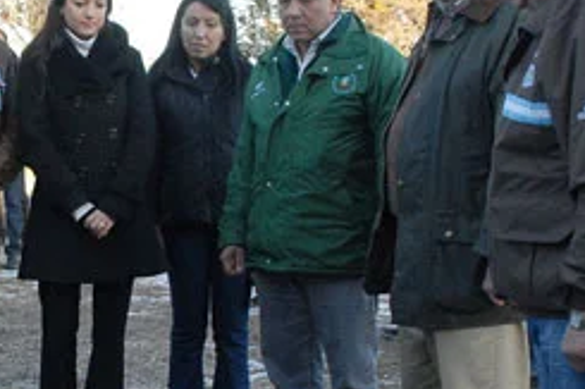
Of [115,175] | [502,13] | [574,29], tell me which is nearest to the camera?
[574,29]

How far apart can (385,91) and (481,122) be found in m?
0.77

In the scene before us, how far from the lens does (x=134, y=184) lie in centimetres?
531

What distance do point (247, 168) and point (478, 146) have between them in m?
1.28

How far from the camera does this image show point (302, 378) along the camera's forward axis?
4.91 meters

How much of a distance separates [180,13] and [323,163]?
1.30 metres

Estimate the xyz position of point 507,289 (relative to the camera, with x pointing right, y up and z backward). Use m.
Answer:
(0.52, -0.23, -3.20)

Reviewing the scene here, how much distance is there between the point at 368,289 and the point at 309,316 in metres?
0.45

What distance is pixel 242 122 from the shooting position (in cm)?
520

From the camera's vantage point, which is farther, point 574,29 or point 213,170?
point 213,170

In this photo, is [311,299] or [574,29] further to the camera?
[311,299]

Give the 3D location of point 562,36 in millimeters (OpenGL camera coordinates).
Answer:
(603, 353, -3015)

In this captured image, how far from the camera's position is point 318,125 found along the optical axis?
15.5ft

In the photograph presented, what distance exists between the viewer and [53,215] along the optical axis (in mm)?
5263

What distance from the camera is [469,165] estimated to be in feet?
13.0

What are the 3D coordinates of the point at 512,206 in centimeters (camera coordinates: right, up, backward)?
(52, -3, -316)

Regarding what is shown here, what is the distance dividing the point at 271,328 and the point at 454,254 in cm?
115

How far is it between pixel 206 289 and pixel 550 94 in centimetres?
283

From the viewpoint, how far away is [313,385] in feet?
16.2

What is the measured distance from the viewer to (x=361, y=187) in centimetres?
473

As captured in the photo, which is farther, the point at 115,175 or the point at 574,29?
the point at 115,175

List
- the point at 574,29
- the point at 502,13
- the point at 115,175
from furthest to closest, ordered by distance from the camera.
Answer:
the point at 115,175
the point at 502,13
the point at 574,29

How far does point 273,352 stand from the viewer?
16.1ft
